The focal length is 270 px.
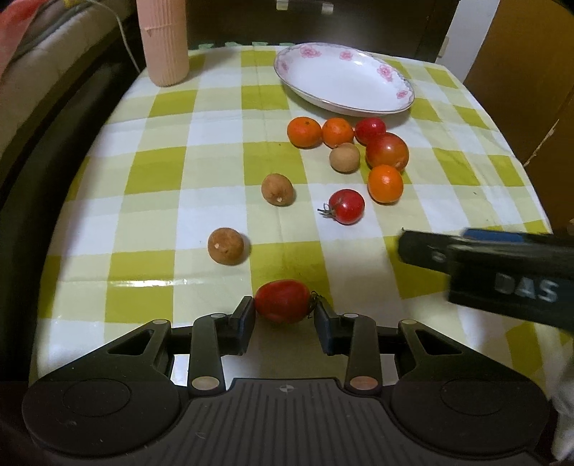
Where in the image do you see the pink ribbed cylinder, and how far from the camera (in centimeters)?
(165, 43), 22.6 centimeters

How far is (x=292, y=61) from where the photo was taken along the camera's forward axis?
298 mm

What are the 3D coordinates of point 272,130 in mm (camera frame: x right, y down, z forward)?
(-14, -115, 258)

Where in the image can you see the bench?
(161,172)

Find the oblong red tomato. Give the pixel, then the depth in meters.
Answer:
[282, 301], 0.142 meters

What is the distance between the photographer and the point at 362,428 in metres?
0.045

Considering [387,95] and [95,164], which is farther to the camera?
[387,95]

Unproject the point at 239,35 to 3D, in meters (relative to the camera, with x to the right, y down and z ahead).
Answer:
(-0.077, -0.345, 0.343)

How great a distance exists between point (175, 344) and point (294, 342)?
0.094 m

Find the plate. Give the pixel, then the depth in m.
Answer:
[401, 104], 0.273 m

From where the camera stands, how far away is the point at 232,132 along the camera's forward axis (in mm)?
250

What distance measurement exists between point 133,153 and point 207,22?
0.283 m

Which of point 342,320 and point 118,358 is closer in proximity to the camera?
point 118,358

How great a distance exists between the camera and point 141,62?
296mm

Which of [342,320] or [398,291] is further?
[398,291]

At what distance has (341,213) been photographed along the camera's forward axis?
0.203 meters

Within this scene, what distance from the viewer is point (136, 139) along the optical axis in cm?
23.5

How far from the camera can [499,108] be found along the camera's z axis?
0.599 m

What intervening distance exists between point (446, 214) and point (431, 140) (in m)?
0.114

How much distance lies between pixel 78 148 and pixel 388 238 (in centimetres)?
32.7

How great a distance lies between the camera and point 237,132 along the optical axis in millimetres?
252
